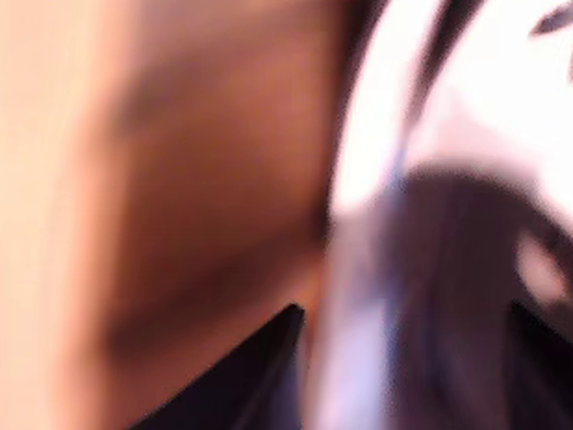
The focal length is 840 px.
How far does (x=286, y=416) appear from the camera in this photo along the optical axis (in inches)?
4.57

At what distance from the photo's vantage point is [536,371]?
4.19 inches

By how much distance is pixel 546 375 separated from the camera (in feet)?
0.342

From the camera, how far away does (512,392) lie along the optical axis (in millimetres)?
119

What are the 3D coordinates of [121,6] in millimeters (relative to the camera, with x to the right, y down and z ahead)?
(-21, -26, 108)

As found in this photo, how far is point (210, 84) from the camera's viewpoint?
11.8 centimetres

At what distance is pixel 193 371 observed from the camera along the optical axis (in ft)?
0.443

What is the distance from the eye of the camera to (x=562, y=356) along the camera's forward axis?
10.8 centimetres

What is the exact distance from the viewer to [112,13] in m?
0.108

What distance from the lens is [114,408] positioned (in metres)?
0.129
